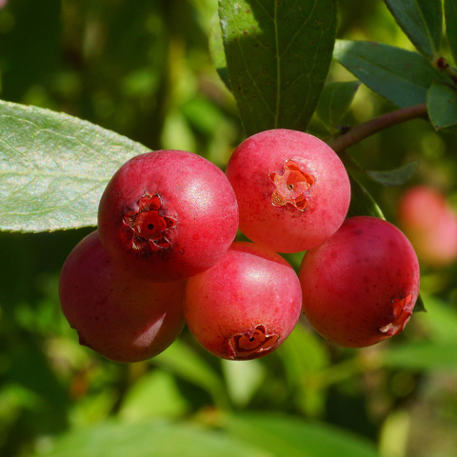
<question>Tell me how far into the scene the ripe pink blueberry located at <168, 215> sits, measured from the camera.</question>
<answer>7.8 cm</answer>
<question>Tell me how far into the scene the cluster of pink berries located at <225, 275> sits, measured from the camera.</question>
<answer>8.5 cm</answer>
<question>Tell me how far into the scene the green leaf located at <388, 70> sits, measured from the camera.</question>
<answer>10.7 cm</answer>
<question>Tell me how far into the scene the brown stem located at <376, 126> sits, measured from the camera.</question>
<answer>9.4 cm</answer>
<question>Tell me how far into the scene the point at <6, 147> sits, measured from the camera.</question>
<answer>8.9 cm</answer>
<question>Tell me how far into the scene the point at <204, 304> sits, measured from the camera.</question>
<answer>8.5 cm</answer>
